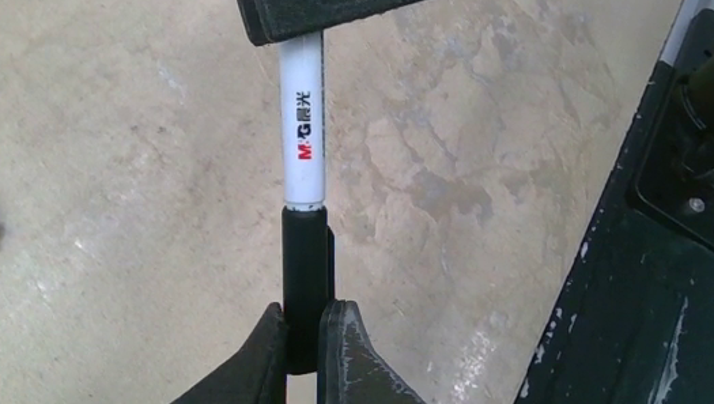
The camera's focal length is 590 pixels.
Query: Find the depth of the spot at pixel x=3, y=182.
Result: 26 cm
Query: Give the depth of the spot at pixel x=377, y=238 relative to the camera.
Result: 29 cm
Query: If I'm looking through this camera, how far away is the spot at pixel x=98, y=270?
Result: 25 cm
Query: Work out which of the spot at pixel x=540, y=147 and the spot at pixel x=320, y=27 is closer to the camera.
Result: the spot at pixel x=320, y=27
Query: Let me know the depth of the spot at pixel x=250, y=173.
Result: 29 cm
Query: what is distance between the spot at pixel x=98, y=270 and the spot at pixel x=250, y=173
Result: 8 cm
